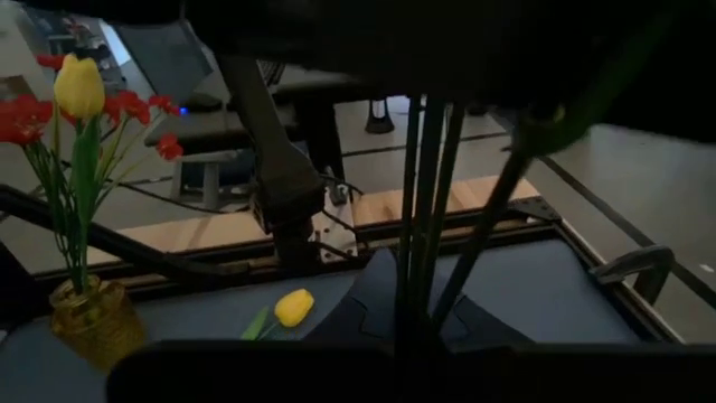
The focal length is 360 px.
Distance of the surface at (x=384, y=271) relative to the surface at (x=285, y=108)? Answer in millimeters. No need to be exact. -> 824
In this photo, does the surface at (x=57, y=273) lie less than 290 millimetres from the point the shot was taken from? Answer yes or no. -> no
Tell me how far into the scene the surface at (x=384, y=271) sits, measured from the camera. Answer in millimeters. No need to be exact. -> 90
